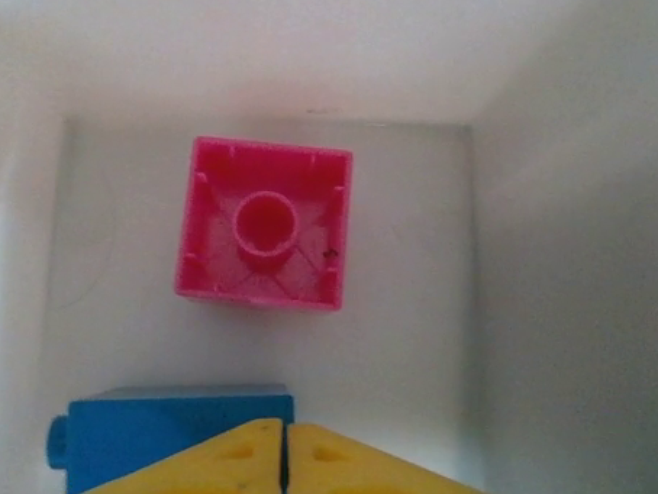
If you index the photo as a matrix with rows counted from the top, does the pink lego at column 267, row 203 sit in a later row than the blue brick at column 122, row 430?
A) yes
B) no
B
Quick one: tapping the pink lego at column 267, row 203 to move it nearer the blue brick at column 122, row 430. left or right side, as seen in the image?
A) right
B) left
A
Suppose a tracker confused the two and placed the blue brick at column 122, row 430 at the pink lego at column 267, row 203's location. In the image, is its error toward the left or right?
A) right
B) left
A
